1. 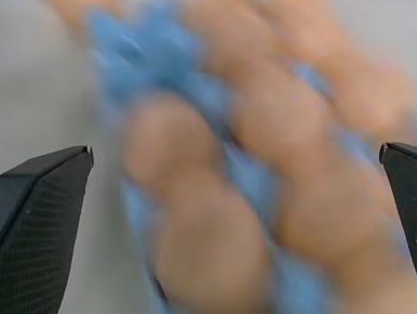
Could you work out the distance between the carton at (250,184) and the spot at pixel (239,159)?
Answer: 0.5 in
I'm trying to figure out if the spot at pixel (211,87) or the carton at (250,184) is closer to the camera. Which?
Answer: The carton at (250,184)
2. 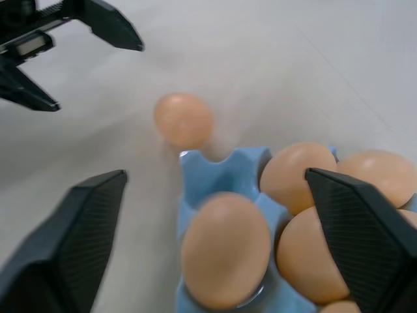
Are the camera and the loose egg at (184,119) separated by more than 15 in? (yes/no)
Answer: No
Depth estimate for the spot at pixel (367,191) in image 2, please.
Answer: 2.8 in
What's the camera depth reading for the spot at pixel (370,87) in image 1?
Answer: 7.9 in
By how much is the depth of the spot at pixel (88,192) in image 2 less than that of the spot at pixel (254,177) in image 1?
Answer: 3.9 in
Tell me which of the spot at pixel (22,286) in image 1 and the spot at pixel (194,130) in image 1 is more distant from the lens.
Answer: The spot at pixel (194,130) in image 1
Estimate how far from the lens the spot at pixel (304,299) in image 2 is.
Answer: 4.8 in
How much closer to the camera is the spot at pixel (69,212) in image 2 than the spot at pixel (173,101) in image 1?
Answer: 4.9 in
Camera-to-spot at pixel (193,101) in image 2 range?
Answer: 7.4 in
